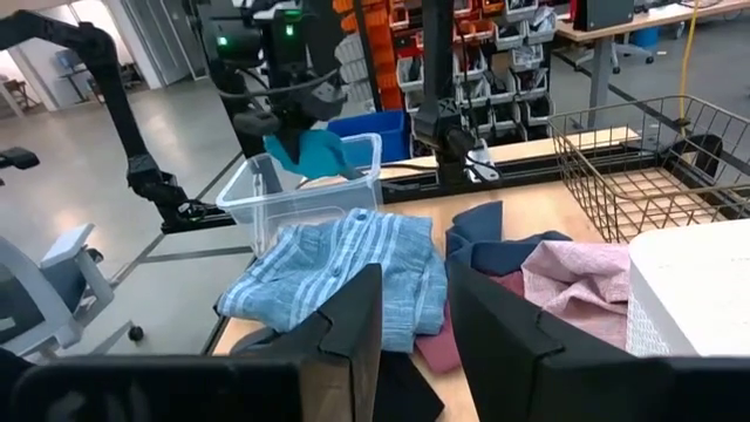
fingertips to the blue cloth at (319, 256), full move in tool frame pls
left: 9.2 cm, down: 19.0 cm and forward: 38.5 cm
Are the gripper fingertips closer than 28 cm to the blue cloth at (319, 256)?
nope
